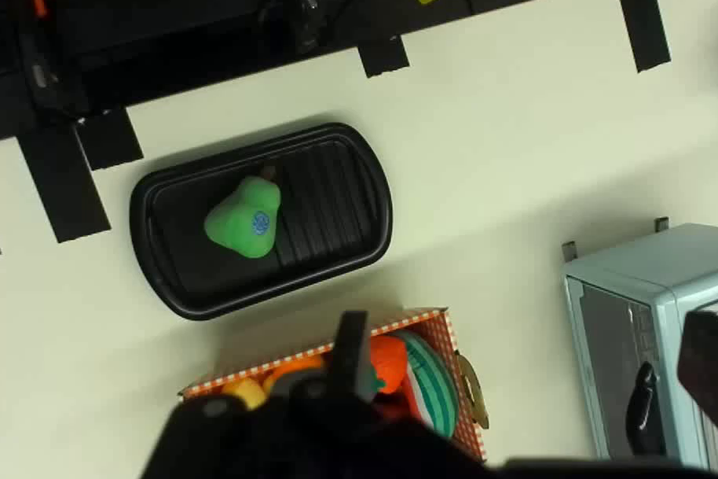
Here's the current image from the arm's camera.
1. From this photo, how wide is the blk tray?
About 158 mm across.
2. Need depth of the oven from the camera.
Around 549 mm.
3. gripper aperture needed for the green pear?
Probably around 58 mm.
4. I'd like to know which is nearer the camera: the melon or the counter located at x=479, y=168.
The melon is nearer the lens.
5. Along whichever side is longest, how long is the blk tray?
It measures roughly 261 mm.
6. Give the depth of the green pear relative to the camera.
Depth: 542 mm.
